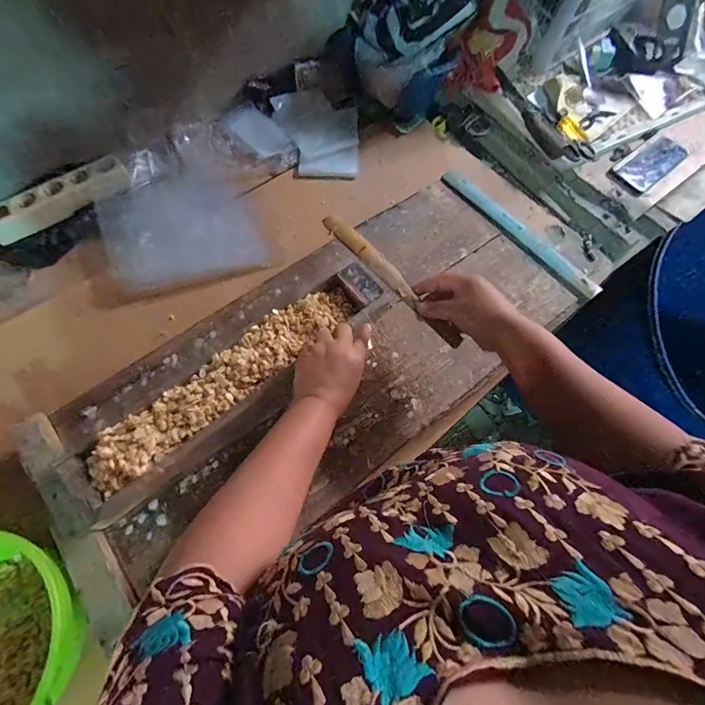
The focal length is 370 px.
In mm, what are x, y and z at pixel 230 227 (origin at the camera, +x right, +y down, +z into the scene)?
(-214, -220, 655)

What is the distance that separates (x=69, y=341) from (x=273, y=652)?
1.842ft

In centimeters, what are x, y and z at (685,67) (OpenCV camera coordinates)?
(71.4, -61.1, 80.0)

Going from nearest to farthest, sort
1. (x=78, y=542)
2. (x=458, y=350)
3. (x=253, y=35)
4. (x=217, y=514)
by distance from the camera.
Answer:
1. (x=217, y=514)
2. (x=78, y=542)
3. (x=458, y=350)
4. (x=253, y=35)

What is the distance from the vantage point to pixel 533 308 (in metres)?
0.56

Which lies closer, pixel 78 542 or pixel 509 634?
pixel 509 634

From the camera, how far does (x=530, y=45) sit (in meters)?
0.79

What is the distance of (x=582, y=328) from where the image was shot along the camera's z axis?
0.84m

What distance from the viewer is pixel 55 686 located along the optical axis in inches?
12.80

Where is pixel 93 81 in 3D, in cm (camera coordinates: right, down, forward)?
(-40.8, -42.7, 58.8)

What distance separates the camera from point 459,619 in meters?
0.17

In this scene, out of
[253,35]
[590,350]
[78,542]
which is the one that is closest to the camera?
[78,542]

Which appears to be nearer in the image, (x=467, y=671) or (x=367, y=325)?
(x=467, y=671)

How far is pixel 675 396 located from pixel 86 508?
100.0 centimetres

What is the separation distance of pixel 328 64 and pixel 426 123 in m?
0.23

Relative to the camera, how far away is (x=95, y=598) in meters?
0.38

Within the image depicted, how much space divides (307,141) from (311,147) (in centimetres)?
1.6

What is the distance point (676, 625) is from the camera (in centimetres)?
15.2

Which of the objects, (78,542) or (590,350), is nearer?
(78,542)

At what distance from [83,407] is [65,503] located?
11.5 centimetres

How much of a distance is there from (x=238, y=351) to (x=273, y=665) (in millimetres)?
331

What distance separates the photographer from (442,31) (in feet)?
2.26

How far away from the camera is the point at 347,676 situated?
0.16m
